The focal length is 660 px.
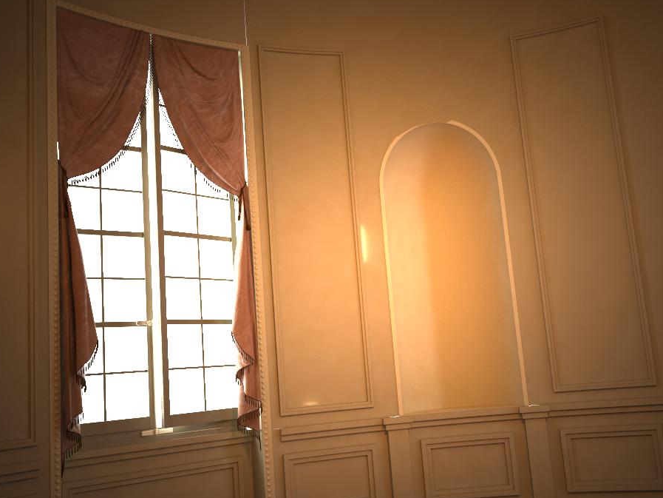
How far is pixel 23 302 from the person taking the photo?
12.7ft

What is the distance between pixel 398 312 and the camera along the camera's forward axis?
5171mm

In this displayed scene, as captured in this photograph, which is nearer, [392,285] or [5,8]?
[5,8]

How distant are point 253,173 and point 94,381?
1.82 meters

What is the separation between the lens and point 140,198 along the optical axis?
4.71m

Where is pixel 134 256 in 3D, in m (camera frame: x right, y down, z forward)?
(-1.36, 0.05, 4.60)

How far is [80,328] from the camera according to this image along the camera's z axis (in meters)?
3.92

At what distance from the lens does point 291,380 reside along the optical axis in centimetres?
470

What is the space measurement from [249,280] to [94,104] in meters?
1.54

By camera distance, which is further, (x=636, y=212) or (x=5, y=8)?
(x=636, y=212)

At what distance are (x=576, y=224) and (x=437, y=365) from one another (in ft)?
5.14

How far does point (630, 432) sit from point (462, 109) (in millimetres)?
2730

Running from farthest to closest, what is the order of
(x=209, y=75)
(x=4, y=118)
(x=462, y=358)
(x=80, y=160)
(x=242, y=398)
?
1. (x=462, y=358)
2. (x=209, y=75)
3. (x=242, y=398)
4. (x=80, y=160)
5. (x=4, y=118)

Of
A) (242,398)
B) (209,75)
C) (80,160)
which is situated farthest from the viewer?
(209,75)

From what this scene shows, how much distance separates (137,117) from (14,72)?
79 cm

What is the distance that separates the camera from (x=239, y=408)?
4.59 meters

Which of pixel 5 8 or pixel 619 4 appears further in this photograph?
pixel 619 4

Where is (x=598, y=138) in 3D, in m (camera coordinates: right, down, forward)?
(2.02, -0.83, 4.89)

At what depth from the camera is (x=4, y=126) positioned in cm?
399

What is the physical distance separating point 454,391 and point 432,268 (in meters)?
1.03

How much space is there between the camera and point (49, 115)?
13.8 feet

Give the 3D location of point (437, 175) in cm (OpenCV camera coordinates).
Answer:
(91, -62, 558)

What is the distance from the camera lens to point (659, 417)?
444 centimetres
